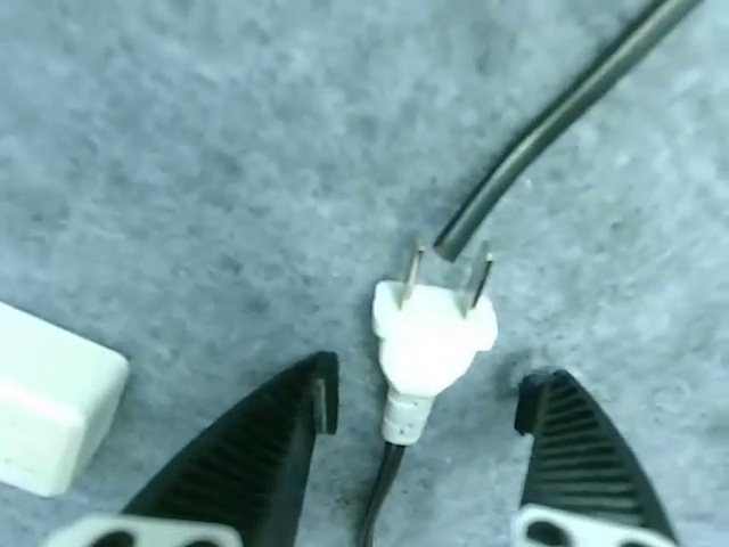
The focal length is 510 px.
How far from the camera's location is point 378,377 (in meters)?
0.12

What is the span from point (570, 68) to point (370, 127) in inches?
1.29

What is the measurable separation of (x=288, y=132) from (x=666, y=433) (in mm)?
108

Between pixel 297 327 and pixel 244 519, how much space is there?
3.9cm

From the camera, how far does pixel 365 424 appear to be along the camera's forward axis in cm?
12.2

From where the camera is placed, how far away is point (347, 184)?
0.09m

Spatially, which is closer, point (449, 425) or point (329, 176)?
point (329, 176)

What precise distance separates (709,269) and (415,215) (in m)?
0.06

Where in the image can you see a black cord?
(564, 108)

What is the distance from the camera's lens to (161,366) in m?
0.12

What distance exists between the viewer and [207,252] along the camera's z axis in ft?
0.33

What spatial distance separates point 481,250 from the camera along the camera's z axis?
9.7 centimetres

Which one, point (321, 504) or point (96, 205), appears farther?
point (321, 504)

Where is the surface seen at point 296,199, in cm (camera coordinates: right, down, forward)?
(-1.5, -1.4, 9.4)

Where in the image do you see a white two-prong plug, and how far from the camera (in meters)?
[433, 333], 0.098 meters

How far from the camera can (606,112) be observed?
0.08m

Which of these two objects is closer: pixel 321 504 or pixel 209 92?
pixel 209 92

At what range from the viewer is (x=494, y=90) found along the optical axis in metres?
0.08

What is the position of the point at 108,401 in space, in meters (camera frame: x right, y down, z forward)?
(-0.056, 0.027, 0.107)
